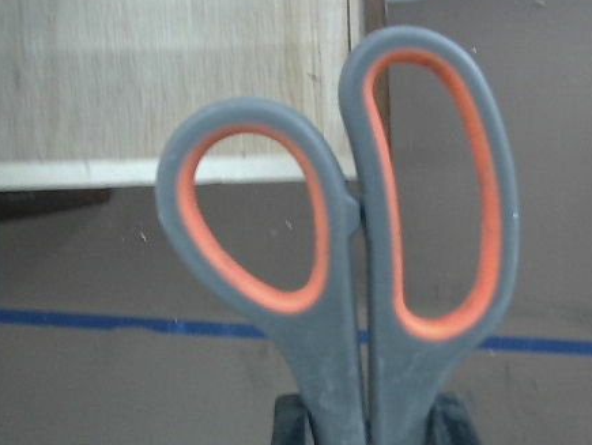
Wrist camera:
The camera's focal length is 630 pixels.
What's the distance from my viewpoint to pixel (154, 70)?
11.6 inches
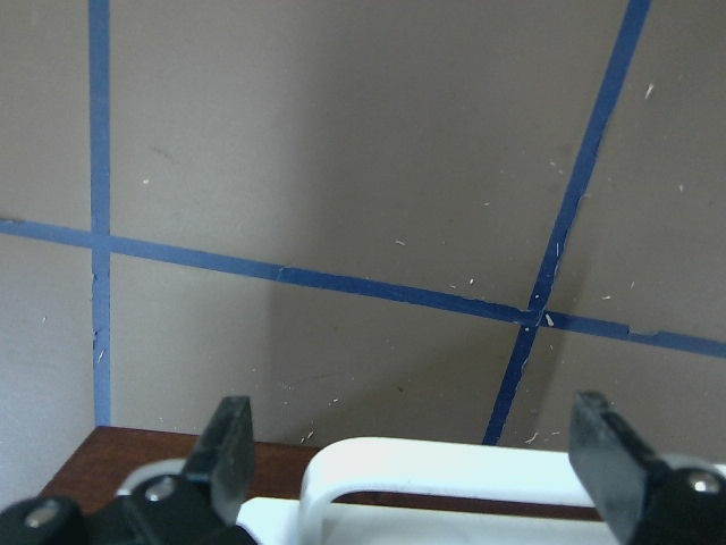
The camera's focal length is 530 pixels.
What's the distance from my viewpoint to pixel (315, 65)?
9.8 inches
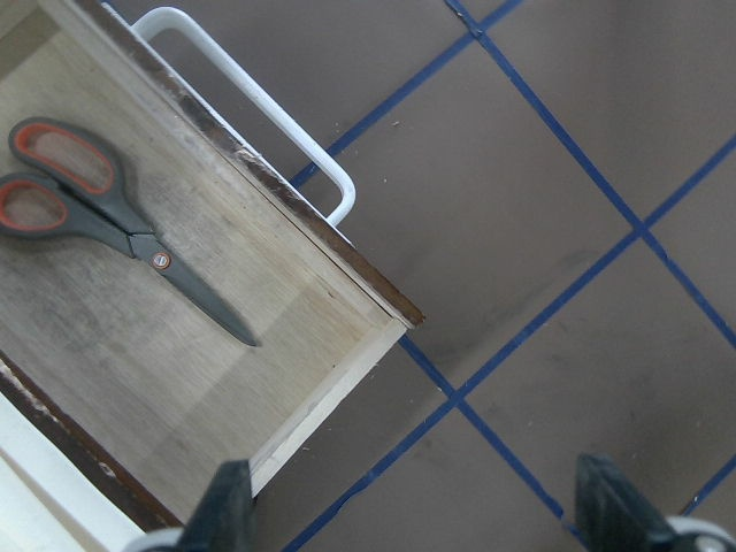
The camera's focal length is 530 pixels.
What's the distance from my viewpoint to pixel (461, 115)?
19.0 inches
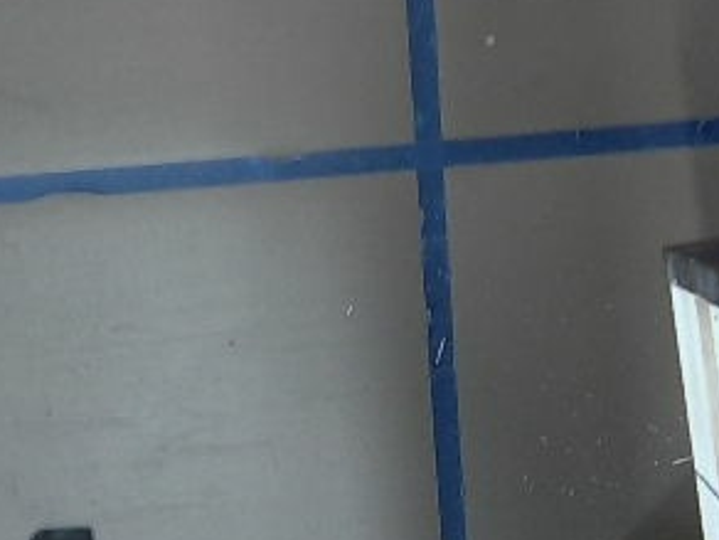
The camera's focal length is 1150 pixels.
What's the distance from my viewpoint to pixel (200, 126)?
16.2 inches
